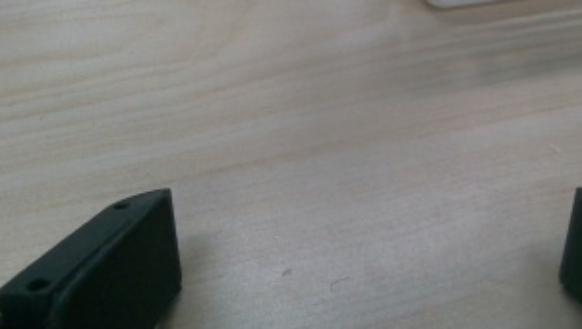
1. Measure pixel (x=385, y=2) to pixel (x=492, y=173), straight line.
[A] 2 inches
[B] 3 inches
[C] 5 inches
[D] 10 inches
B
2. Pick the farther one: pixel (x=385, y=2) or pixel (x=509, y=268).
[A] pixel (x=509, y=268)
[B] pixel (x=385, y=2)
B
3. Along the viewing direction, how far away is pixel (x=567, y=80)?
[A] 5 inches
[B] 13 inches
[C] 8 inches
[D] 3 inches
A
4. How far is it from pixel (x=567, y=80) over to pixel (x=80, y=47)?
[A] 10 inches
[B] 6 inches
B
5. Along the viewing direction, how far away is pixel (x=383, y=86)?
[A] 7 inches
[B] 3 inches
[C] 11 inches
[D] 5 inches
D
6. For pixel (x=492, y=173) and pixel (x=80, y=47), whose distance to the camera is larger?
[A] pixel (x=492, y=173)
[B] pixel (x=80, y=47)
B
